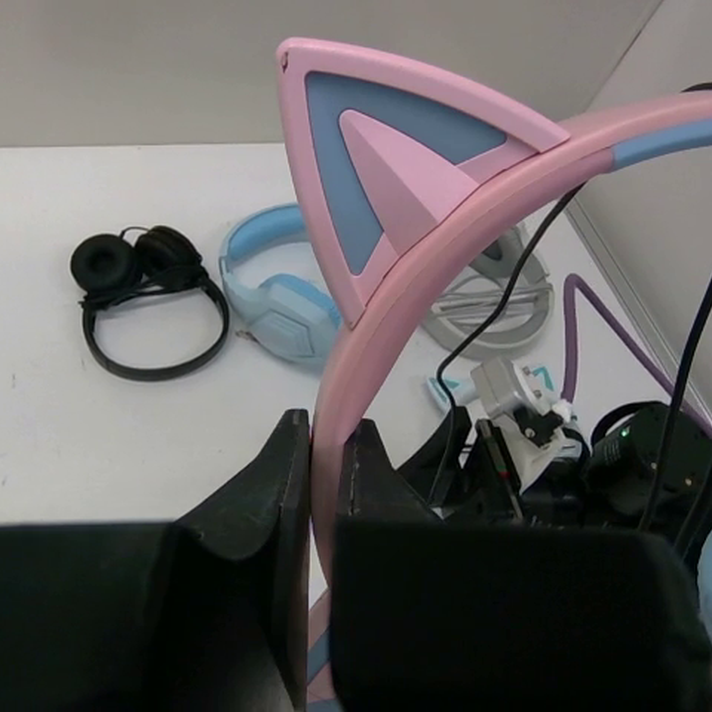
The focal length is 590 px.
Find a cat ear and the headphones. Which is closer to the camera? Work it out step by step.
Cat ear: at (393, 137), depth ≈ 10.3 cm
Headphones: at (116, 273), depth ≈ 59.8 cm
Compare the depths: 10.3 < 59.8
Closer to the camera: cat ear
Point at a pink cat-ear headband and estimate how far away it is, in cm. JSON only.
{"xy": [417, 162], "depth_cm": 10.4}
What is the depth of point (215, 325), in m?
0.65
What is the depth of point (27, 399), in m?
0.56
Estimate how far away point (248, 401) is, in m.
0.62
